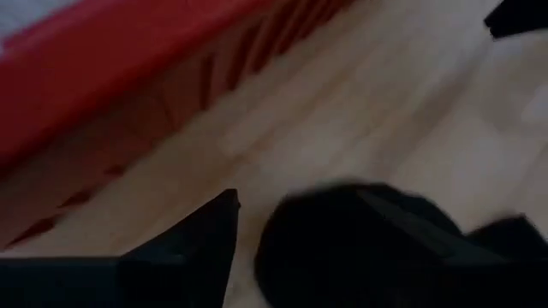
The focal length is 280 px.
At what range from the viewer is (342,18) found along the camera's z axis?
0.30 metres

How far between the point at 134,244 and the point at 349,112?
230 mm

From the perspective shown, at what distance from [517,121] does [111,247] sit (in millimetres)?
439

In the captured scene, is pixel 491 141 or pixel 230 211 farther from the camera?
pixel 491 141

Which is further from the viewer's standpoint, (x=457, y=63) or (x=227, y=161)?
(x=457, y=63)

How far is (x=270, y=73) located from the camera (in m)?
0.28

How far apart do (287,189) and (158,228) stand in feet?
0.38

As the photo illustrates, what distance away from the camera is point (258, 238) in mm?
241

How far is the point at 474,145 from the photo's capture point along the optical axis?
0.30m

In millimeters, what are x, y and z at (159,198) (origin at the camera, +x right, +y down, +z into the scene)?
(-98, 36, 233)

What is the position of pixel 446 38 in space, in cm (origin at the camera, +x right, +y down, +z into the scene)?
(20.2, -14.1, 32.5)

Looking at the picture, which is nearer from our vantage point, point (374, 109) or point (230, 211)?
point (230, 211)

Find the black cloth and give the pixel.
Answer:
(360, 248)

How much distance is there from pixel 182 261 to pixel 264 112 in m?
0.22

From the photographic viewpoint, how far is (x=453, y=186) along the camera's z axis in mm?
286

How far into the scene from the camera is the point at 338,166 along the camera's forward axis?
0.877ft

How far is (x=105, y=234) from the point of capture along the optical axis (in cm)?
22.1

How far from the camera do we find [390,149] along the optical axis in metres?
0.28
